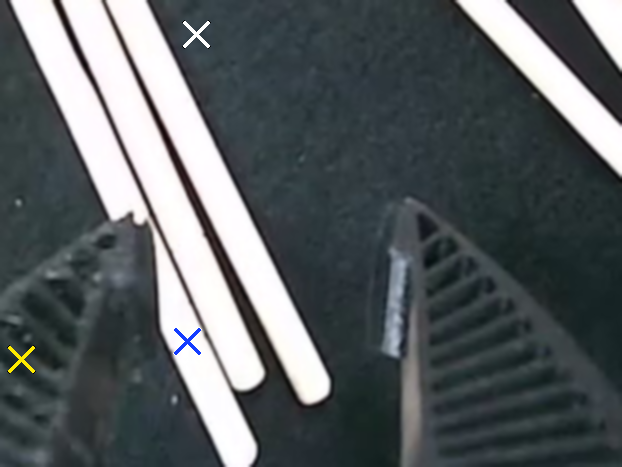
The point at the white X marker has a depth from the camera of one hundred sixty-one millimetres.
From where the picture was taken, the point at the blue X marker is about one hundred sixty-three millimetres away.
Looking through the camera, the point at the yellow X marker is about one hundred eleven millimetres away.
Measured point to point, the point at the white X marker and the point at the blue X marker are fifty millimetres apart.
